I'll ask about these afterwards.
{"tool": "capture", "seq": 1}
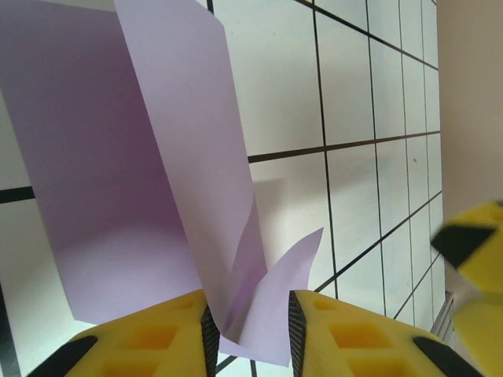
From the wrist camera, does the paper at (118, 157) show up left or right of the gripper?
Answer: Left.
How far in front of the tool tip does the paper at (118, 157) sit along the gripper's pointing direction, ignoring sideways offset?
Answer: 41 millimetres.
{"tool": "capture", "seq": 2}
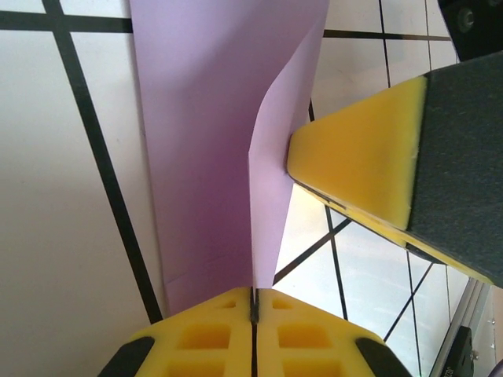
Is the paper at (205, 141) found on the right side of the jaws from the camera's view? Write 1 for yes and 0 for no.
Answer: 0
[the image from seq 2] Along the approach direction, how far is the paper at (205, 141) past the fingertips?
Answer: 33 millimetres.
